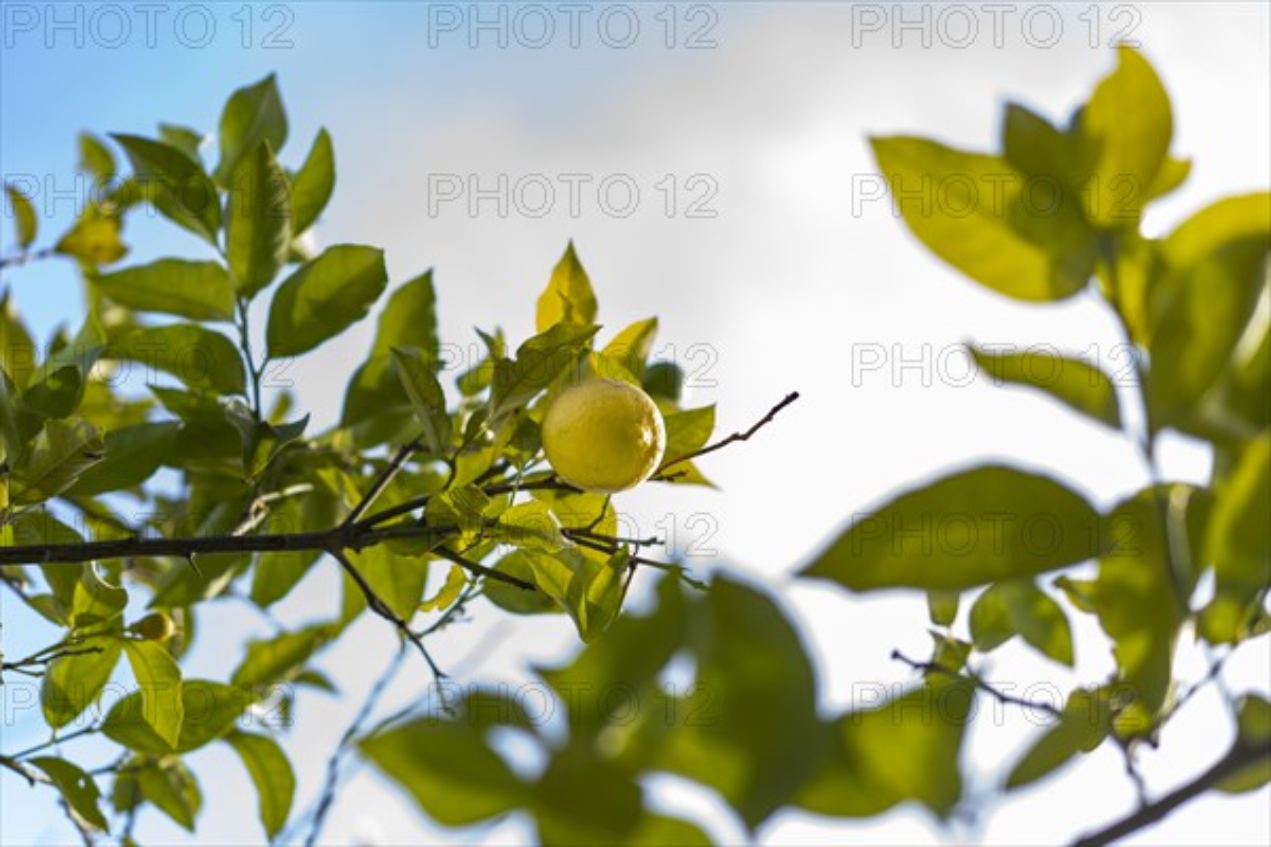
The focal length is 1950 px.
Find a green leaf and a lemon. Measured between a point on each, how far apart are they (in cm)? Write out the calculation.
Green leaf: pixel (962, 534), depth ≈ 63.4 cm
Lemon: pixel (604, 435), depth ≈ 97.0 cm
Difference in the image plane ≈ 12.5 cm
Depth difference = 97.0 − 63.4 = 33.6 cm
Total distance = √(difference in the image plane² + depth difference²) = √(12.5² + 33.6²) = 35.8 cm
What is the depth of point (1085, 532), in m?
0.638
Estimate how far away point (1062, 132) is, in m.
0.677
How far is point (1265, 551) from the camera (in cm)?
62.3
